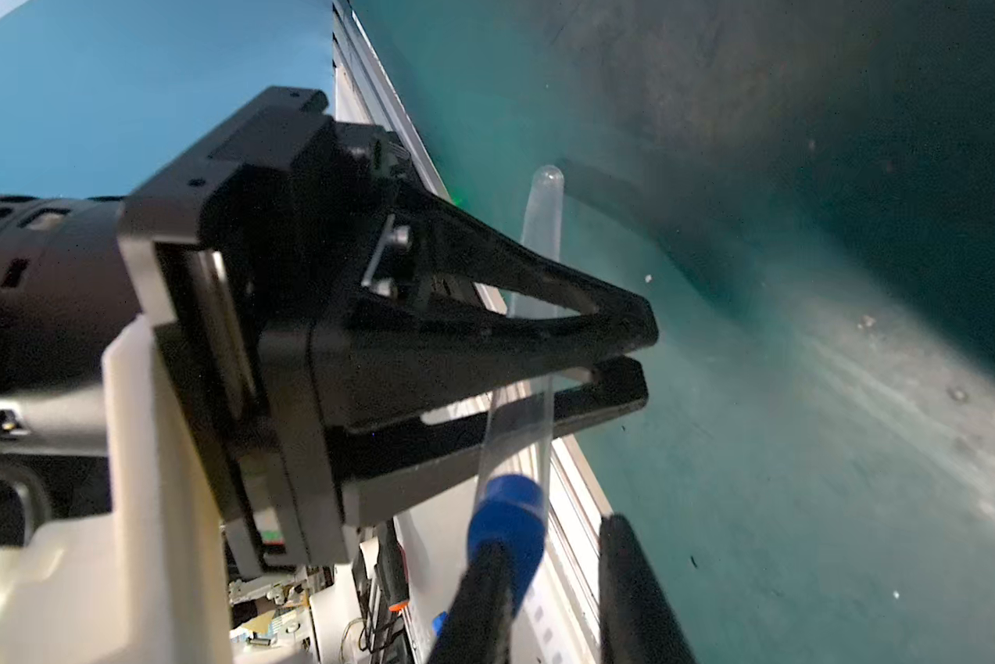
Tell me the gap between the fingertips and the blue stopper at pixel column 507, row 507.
1.1 centimetres.
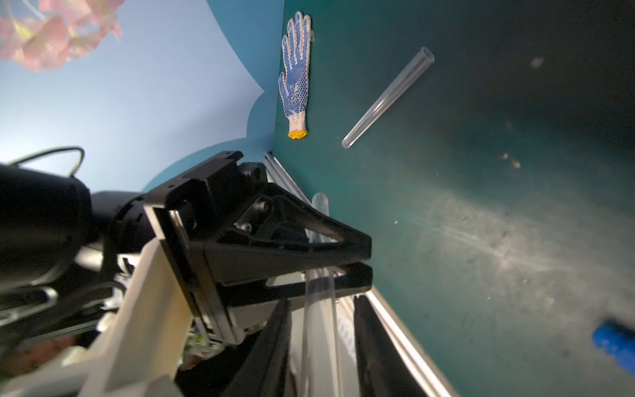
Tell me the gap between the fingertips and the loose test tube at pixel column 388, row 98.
22.5 centimetres.
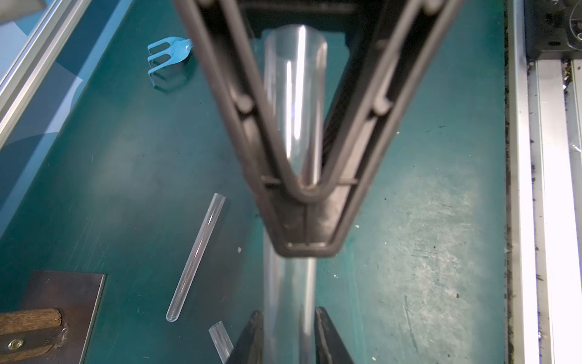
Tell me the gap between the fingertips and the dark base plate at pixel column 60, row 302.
36.1 centimetres.
